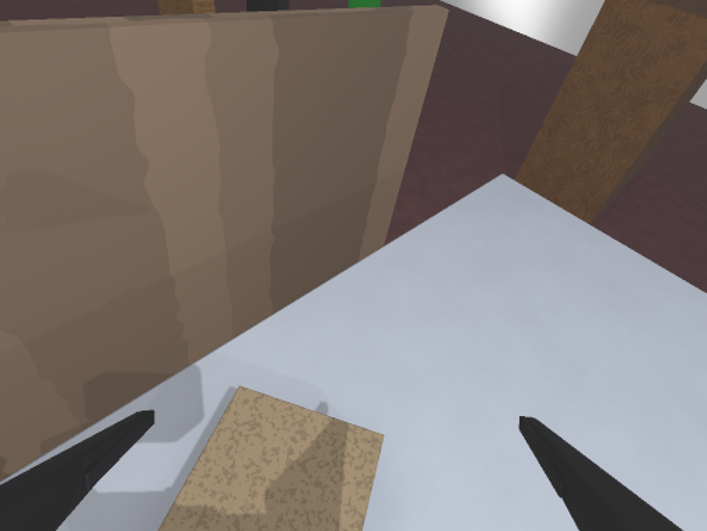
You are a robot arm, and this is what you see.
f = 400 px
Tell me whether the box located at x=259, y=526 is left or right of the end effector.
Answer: For the box, it's left.
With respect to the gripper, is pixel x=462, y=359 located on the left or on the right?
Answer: Right, as far as I can tell.
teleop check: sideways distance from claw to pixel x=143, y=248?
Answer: 222 mm left, more or less.
